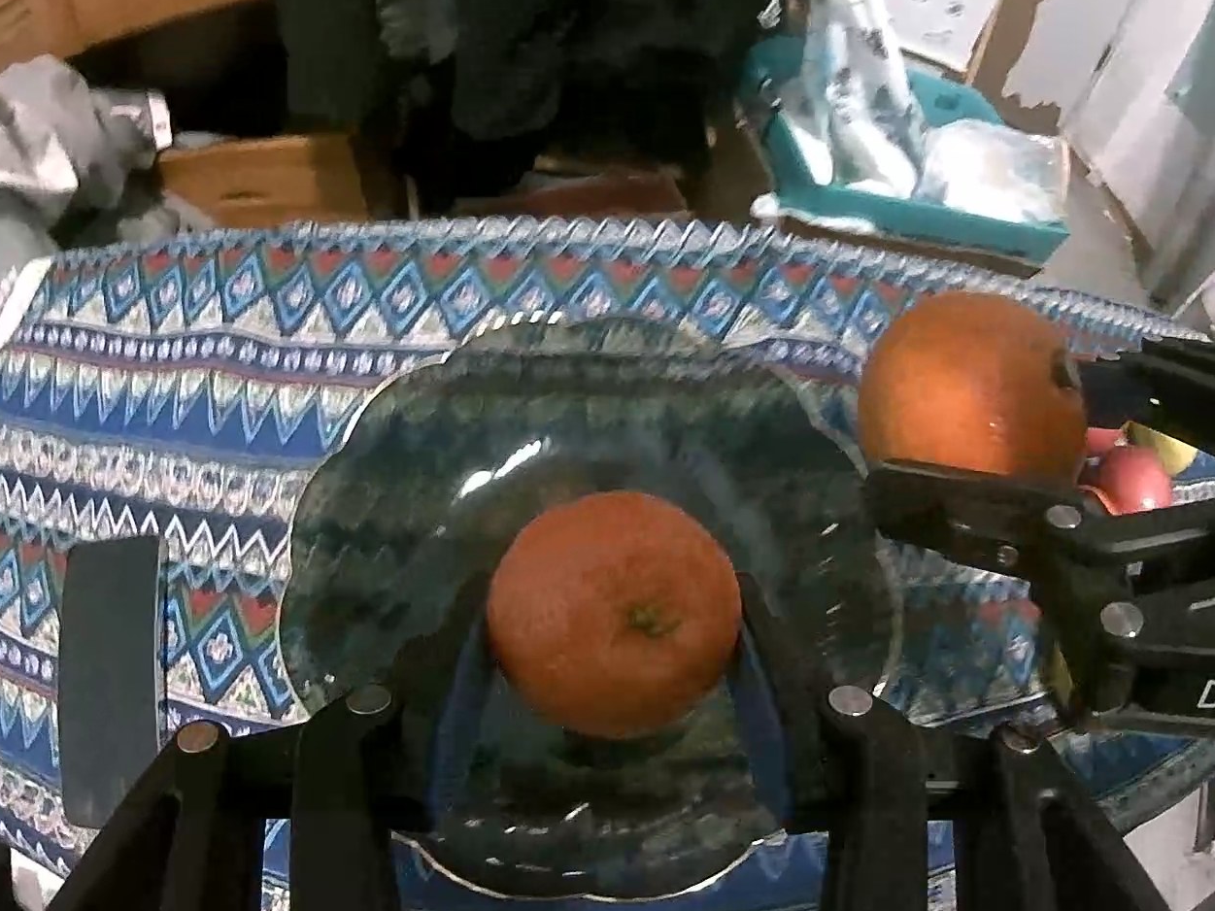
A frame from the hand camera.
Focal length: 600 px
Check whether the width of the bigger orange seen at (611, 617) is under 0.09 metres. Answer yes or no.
Yes.
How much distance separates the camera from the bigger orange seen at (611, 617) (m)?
Roughly 0.086 metres.
